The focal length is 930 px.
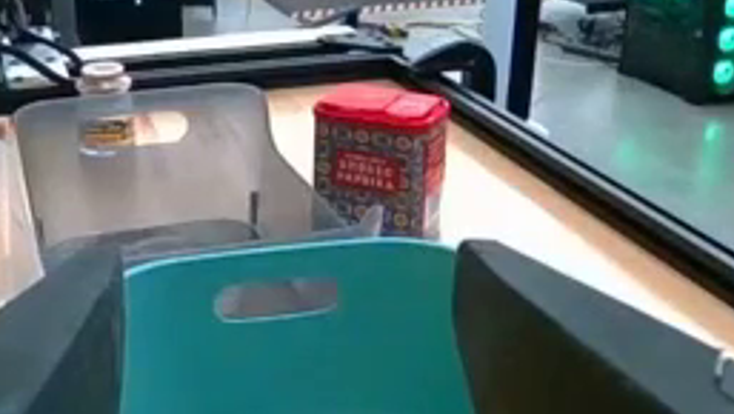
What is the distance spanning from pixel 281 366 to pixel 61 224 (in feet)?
0.758

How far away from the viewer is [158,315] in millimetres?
338

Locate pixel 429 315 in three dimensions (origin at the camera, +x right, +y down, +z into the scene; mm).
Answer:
(22, 41, 368)

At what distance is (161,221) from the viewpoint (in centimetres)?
55.7

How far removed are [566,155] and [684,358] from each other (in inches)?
22.04

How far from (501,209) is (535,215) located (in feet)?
0.066

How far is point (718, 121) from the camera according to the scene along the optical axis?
332.8cm

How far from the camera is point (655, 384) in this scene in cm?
7.8

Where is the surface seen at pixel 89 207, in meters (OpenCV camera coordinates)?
(-0.168, 0.000, 0.542)

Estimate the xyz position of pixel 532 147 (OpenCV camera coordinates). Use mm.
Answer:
(107, -42, 648)

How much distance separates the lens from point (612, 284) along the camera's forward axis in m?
0.503

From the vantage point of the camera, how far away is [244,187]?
1.894 feet

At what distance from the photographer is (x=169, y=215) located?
562 millimetres

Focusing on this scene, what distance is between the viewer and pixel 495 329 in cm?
9.9

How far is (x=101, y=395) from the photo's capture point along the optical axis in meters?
0.090
